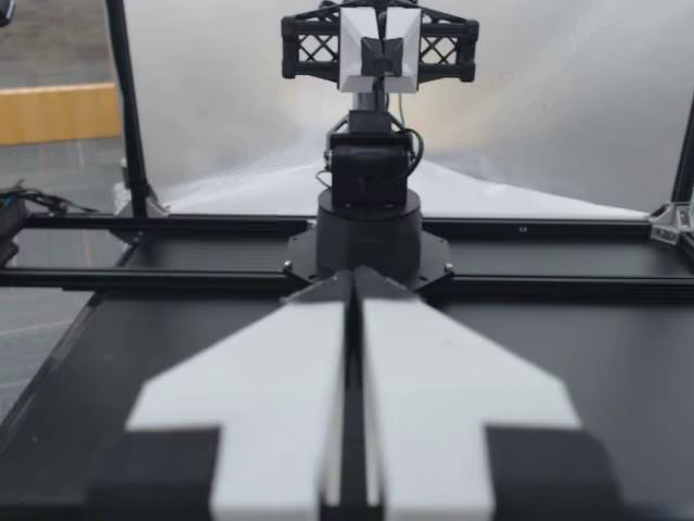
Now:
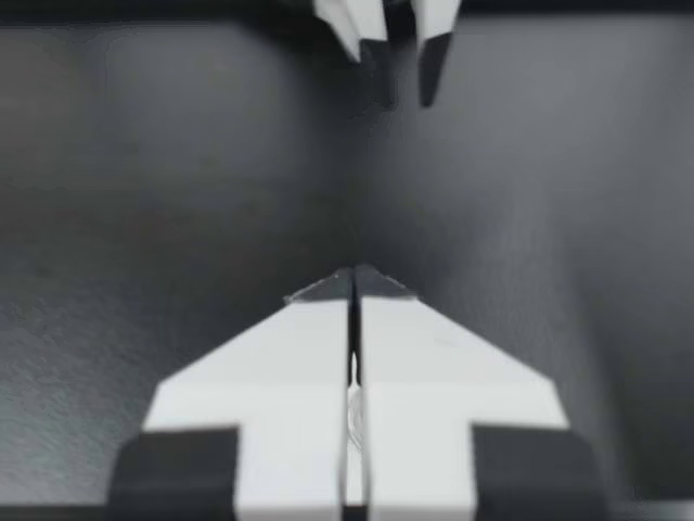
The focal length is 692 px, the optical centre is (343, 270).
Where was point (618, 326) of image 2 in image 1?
out of view
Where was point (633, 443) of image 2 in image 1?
out of view
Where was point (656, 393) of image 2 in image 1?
out of view
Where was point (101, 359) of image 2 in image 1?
out of view
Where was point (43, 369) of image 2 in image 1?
out of view
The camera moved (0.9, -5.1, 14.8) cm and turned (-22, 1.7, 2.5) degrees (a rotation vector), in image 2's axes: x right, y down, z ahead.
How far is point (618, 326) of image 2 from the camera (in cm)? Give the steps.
Match in image 1: out of view, so can't triangulate
Depth by eye ≈ 35.4 cm
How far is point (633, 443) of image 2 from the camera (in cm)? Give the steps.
Match in image 1: out of view, so can't triangulate
Depth by eye ≈ 31.3 cm
